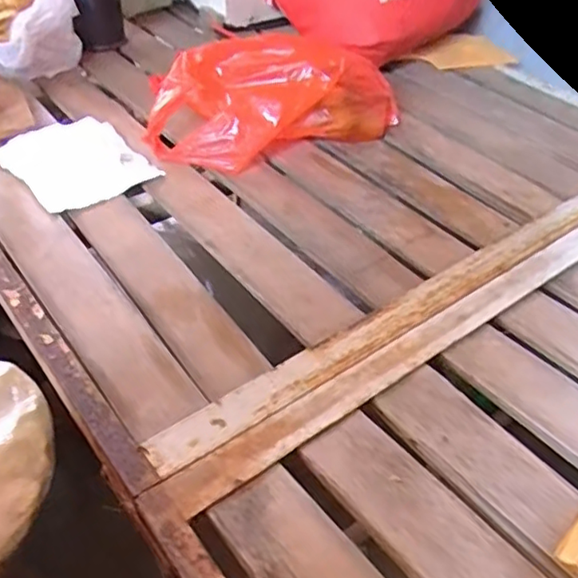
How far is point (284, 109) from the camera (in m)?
0.646
